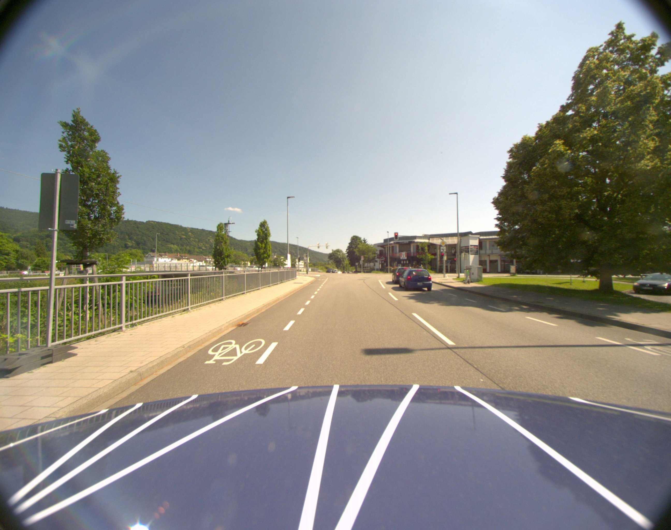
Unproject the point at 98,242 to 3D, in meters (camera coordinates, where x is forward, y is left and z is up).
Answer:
(6.08, 6.14, 0.65)

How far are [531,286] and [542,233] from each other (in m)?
6.29

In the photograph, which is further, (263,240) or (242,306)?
(263,240)

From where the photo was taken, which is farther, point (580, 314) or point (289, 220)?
point (289, 220)

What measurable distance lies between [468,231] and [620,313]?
51.5 meters

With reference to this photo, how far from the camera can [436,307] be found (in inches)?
360

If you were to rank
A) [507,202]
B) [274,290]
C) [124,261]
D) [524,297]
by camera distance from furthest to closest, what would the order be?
1. [274,290]
2. [507,202]
3. [524,297]
4. [124,261]

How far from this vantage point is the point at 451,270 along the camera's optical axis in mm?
54858

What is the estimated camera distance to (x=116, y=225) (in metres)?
6.41

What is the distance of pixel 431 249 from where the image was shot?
59833 mm

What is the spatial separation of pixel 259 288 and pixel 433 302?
1037 centimetres

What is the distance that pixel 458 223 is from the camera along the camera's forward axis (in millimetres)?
24672

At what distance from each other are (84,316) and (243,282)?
7043mm

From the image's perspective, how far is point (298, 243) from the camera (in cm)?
6366

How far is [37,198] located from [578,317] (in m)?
12.6

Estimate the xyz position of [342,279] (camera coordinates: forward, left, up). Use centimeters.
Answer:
(2867, -63, -143)

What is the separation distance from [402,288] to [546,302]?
8292 mm

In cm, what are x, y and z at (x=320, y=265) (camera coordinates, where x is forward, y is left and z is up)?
(7915, 556, 81)

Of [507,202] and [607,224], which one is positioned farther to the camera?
[507,202]

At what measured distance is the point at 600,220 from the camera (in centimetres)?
977

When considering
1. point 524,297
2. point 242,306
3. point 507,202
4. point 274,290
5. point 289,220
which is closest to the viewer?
point 242,306

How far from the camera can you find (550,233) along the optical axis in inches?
437

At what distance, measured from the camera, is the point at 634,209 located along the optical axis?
26.8ft
